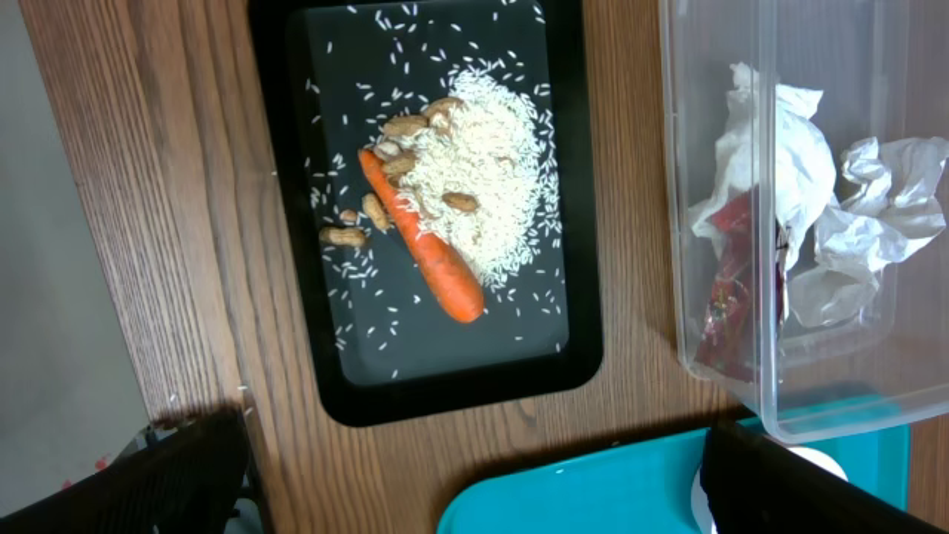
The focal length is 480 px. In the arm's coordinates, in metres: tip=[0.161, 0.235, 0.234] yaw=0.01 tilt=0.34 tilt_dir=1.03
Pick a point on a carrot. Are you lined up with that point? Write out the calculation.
Carrot: pixel (452, 284)
Going straight down, the gripper lands at: (410, 261)
Offset right in the picture: about 0.026 m
Offset up in the picture: about -0.012 m
Picture right, in the arm's axes = (cos(yaw), sin(yaw)) = (cos(0.01), sin(0.01)) = (1.000, 0.010)
Picture up, in the arm's axes = (-sin(yaw), cos(yaw)) = (-0.010, 1.000)
Move = offset right * picture right + offset up * picture up = 0.026 * (1.000, 0.010) + (-0.012) * (-0.010, 1.000) = (0.026, -0.012) m
Target = tip + move = (0.161, 0.235) + (0.026, -0.012) = (0.187, 0.223) m
Length of the move = sqrt(0.026^2 + (-0.012)^2) = 0.029 m
Lined up (within 0.02 m)? 0.029 >= 0.02, so no
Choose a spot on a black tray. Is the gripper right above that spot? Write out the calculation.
Black tray: pixel (450, 365)
Going straight down, the gripper lands at: (410, 261)
Offset right in the picture: about 0.027 m
Offset up in the picture: about -0.076 m
Picture right, in the arm's axes = (cos(yaw), sin(yaw)) = (cos(0.01), sin(0.01)) = (1.000, 0.010)
Picture up, in the arm's axes = (-sin(yaw), cos(yaw)) = (-0.010, 1.000)
Move = offset right * picture right + offset up * picture up = 0.027 * (1.000, 0.010) + (-0.076) * (-0.010, 1.000) = (0.028, -0.076) m
Target = tip + move = (0.161, 0.235) + (0.028, -0.076) = (0.189, 0.159) m
Length of the move = sqrt(0.028^2 + (-0.076)^2) = 0.081 m
Lined up (within 0.02 m)? 0.081 >= 0.02, so no
